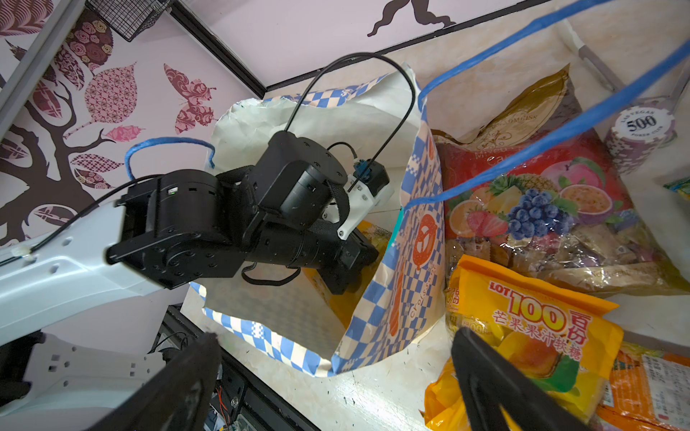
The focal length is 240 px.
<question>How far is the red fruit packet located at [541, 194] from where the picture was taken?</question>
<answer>About 26.6 centimetres.</answer>
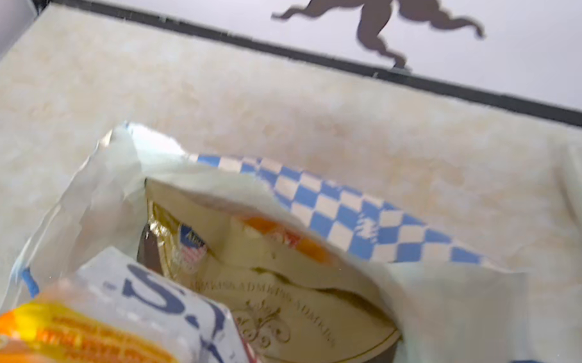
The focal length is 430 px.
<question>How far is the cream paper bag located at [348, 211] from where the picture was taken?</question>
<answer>About 25.5 centimetres.</answer>
